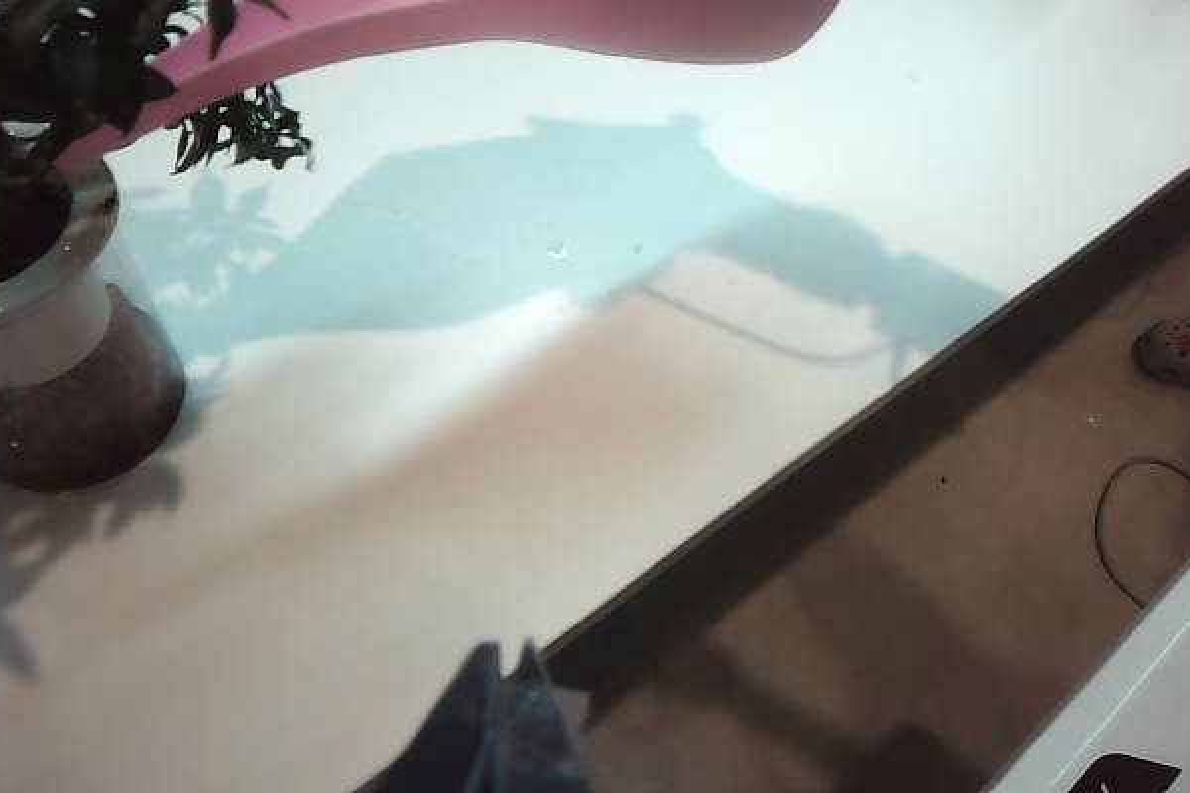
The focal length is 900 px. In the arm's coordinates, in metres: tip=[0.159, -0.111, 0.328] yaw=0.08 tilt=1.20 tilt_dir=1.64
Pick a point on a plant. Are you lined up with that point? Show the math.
Plant: pixel (44, 22)
Spot straight below the gripper: below the picture
Gap right in the picture ≈ -0.123 m
Gap up in the picture ≈ 0.156 m
Picture right, in the arm's axes = (cos(yaw), sin(yaw)) = (cos(0.08), sin(0.08)) = (0.997, 0.080)
Picture up, in the arm's axes = (-sin(yaw), cos(yaw)) = (-0.080, 0.997)
Move = gap right × picture right + gap up × picture up = -0.123 × (0.997, 0.080) + 0.156 × (-0.080, 0.997) = (-0.135, 0.146) m
New position = tip + move = (0.159, -0.111) + (-0.135, 0.146) = (0.024, 0.035) m
Length of the move = √((-0.135)² + 0.146²) = 0.199 m
Lined up (within 0.02 m)? 0.199 ≥ 0.02, so no
